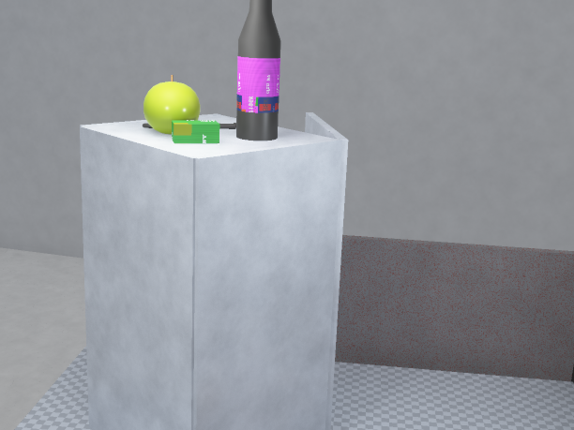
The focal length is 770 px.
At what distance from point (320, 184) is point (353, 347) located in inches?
22.27

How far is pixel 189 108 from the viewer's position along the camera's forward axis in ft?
3.55

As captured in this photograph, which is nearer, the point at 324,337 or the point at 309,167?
the point at 309,167

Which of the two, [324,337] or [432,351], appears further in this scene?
[432,351]

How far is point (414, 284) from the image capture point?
1526 millimetres

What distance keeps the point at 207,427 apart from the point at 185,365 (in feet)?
0.32

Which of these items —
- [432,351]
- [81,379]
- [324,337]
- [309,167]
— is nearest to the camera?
[309,167]

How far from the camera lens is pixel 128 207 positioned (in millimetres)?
1084

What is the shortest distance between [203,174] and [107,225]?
9.61 inches

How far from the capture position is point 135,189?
41.83 inches

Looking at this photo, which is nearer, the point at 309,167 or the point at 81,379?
the point at 309,167

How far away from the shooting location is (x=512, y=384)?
58.52 inches

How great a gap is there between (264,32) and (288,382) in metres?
0.52

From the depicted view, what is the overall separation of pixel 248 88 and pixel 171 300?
0.31 m

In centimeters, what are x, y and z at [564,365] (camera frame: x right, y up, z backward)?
(55.3, -30.1, -153.5)

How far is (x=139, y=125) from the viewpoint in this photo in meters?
1.18

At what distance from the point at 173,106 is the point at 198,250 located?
21.9 cm

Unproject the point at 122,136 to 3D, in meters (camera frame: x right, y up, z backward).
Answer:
(-0.231, 0.111, -1.083)

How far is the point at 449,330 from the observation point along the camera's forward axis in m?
1.54

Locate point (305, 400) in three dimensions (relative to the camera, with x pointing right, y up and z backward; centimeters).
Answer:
(2.8, -28.9, -120.0)

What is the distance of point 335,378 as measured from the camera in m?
1.49

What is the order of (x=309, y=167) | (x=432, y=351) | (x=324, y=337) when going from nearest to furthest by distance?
(x=309, y=167) → (x=324, y=337) → (x=432, y=351)

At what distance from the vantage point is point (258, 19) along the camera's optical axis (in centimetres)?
105.6
